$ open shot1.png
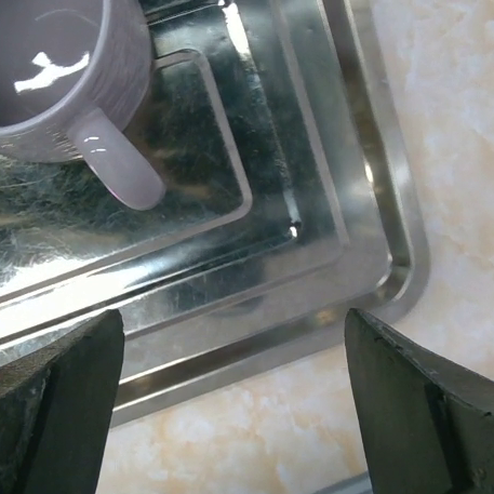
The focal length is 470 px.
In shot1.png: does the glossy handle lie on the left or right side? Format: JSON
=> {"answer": "left"}
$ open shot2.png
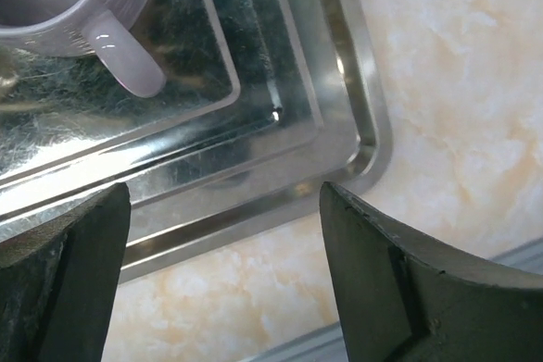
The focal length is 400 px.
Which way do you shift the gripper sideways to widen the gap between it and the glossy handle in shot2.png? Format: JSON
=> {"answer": "right"}
